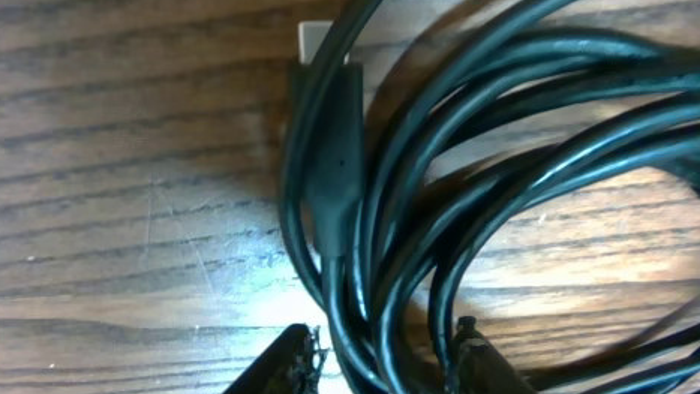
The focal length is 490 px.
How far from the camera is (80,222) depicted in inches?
4.01

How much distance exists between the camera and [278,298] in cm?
11.5

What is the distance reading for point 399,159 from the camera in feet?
0.292

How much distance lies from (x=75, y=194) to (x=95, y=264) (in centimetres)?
1.7

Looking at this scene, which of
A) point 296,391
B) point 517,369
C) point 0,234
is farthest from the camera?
point 517,369

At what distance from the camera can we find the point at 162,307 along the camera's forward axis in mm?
114

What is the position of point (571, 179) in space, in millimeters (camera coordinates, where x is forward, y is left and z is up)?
(83, -39, 3)

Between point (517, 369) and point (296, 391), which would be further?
point (517, 369)

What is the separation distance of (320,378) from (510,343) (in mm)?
51

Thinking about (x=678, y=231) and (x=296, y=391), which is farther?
(x=678, y=231)

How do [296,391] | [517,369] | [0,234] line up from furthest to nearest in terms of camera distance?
1. [517,369]
2. [0,234]
3. [296,391]

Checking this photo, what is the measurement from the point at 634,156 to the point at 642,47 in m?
0.020

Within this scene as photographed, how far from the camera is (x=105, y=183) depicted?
9.8 centimetres

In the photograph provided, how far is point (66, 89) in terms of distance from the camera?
0.088m

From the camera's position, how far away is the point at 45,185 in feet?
0.319

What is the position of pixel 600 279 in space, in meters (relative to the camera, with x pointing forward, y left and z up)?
(0.119, -0.064, -0.021)

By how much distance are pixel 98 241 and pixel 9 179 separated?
1.9cm

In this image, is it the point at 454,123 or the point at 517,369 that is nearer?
the point at 454,123

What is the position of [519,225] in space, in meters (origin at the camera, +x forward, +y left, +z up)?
(0.109, -0.039, -0.007)

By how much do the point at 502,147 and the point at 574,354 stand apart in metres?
0.071

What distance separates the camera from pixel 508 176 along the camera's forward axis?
3.45 inches

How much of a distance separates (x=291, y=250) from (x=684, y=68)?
0.078 meters

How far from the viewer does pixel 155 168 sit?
97mm
